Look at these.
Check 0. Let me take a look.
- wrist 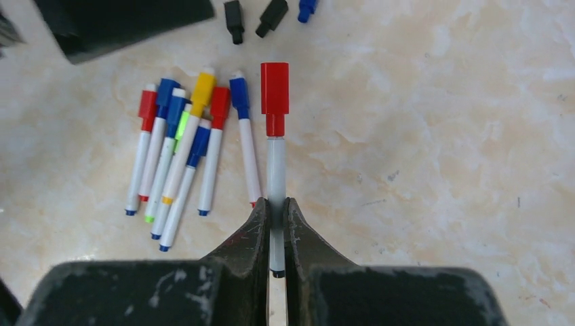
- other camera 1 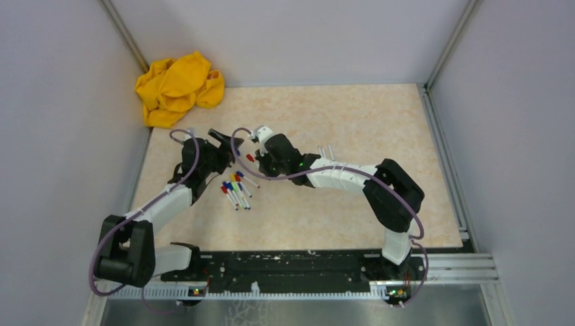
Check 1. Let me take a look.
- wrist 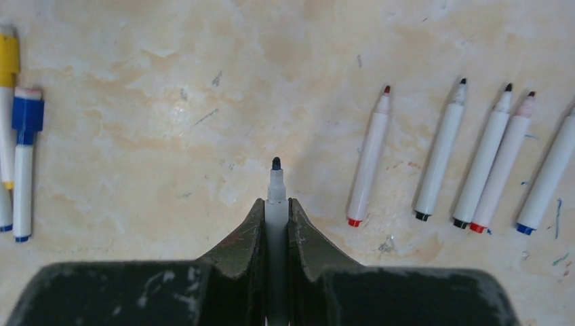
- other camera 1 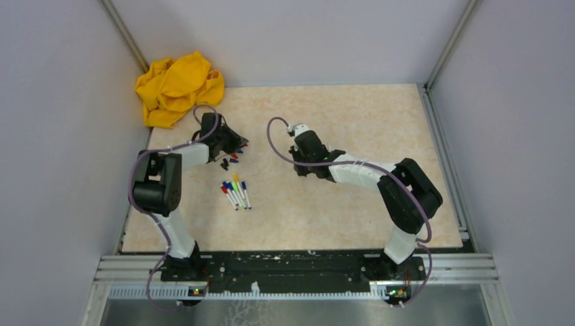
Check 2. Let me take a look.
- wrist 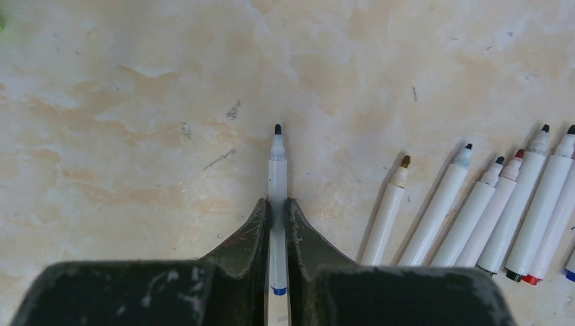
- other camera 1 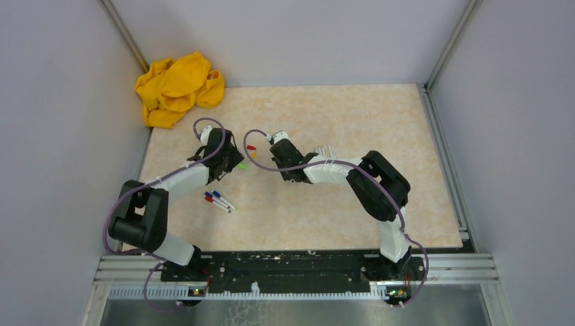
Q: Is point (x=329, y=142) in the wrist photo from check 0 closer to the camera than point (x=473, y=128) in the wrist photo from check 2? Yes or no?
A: no
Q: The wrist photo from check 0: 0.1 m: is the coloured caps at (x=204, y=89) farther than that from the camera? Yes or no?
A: yes
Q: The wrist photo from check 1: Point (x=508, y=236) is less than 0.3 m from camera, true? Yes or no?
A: yes
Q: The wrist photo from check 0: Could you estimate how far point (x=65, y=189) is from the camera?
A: 0.261 m
